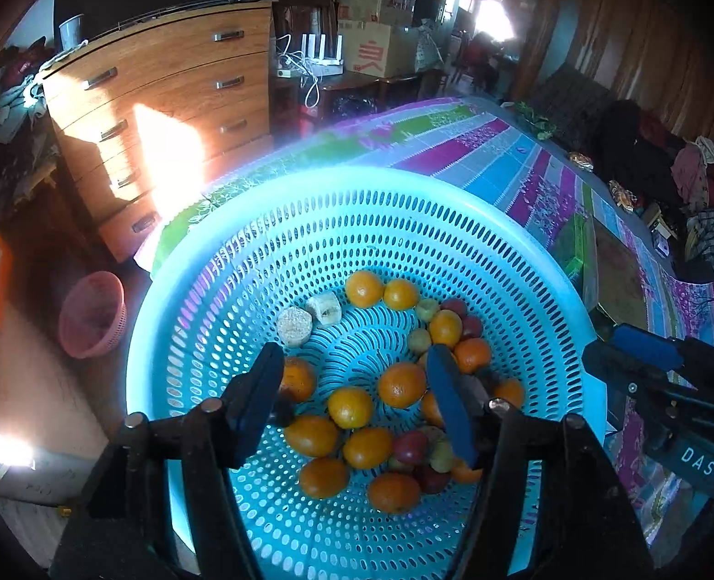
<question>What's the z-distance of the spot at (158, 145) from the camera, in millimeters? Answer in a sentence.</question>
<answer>Along the camera's viewing axis, the spot at (158, 145) is 557 millimeters out.</answer>
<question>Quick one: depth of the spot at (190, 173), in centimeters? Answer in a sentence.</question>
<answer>The camera is separated from the spot at (190, 173) by 70.9 centimeters.</answer>
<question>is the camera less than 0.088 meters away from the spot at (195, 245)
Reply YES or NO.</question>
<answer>NO.</answer>
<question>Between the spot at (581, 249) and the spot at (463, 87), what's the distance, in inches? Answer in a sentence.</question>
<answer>A straight line from the spot at (581, 249) to the spot at (463, 87) would be 138.6 inches long.</answer>
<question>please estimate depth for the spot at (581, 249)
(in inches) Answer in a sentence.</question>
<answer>The range from the camera to the spot at (581, 249) is 10.6 inches.</answer>
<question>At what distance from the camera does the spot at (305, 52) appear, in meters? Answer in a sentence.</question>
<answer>The estimated depth of the spot at (305, 52) from the camera is 0.802 meters.</answer>
